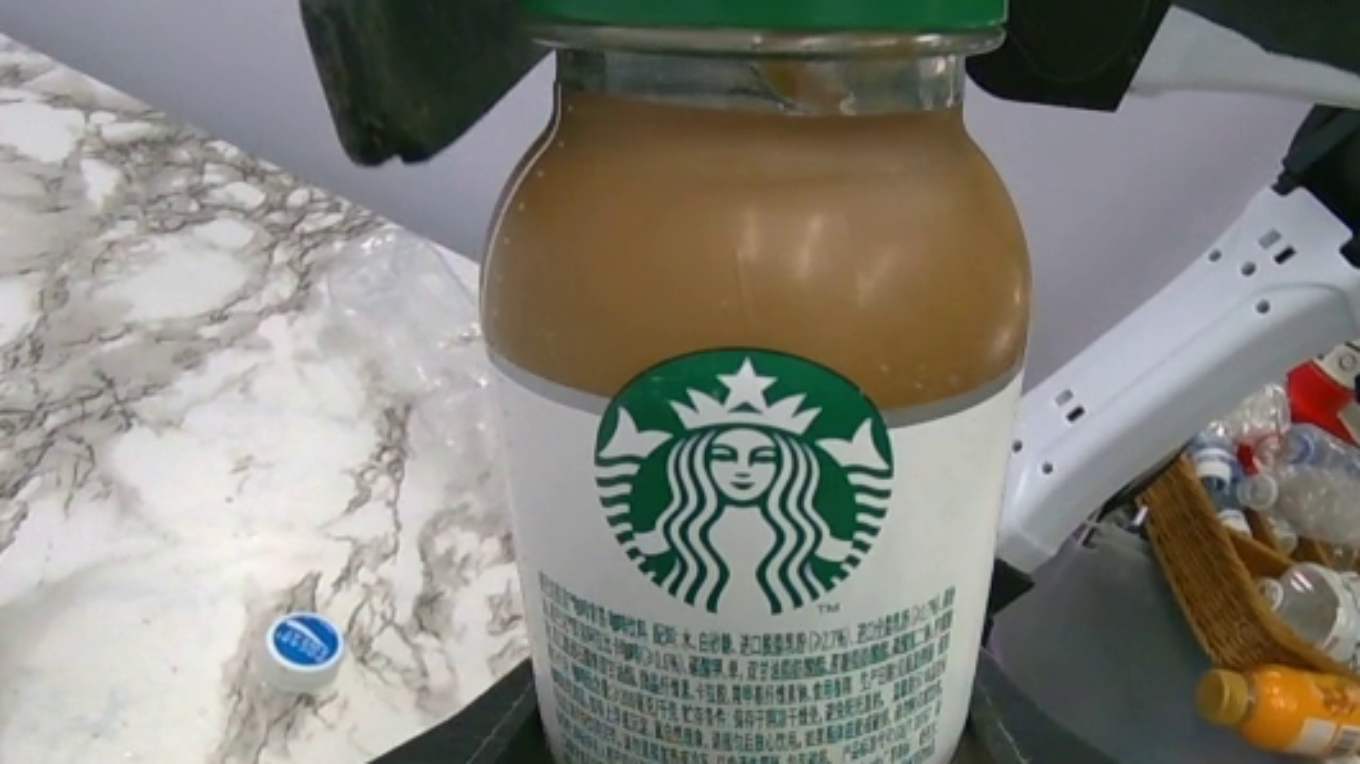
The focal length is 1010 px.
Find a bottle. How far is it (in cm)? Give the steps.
Pixel: (1281, 711)
Endpoints: (1278, 748), (1289, 667)
Size in pixels = √((1289 − 1278)² + (748 − 667)²) = 82 px
Actual size ≈ 6.2 cm
Distance from the camera = focal length × actual size ÷ size in pixels = 1010 × 6.2 ÷ 82 = 76.4 cm
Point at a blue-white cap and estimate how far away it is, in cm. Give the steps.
Pixel: (303, 647)
Endpoints: (289, 691), (315, 613)
Size in pixels = √((315 − 289)² + (691 − 613)²) = 82 px
Actual size ≈ 3.3 cm
Distance from the camera = focal length × actual size ÷ size in pixels = 1010 × 3.3 ÷ 82 = 40.6 cm
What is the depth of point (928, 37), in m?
0.074
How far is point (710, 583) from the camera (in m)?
0.086
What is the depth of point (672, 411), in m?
0.079
